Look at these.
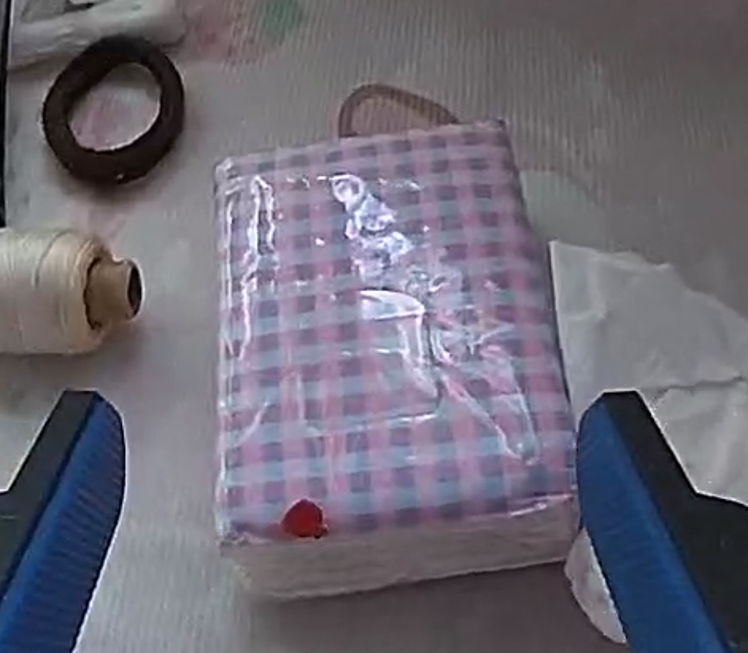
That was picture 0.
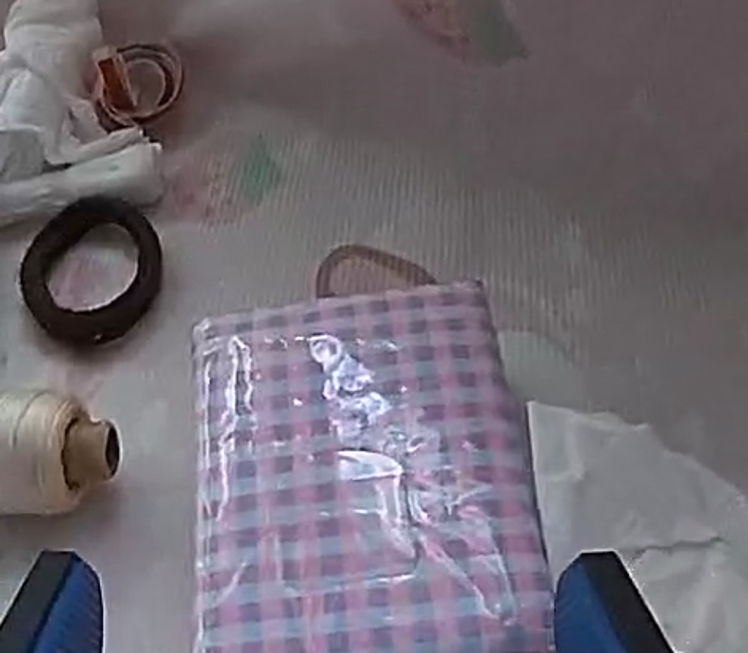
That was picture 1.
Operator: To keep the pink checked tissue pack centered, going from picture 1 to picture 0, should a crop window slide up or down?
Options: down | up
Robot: up
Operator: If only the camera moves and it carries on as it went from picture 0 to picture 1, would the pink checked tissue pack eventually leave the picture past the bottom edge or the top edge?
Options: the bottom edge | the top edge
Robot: the bottom edge
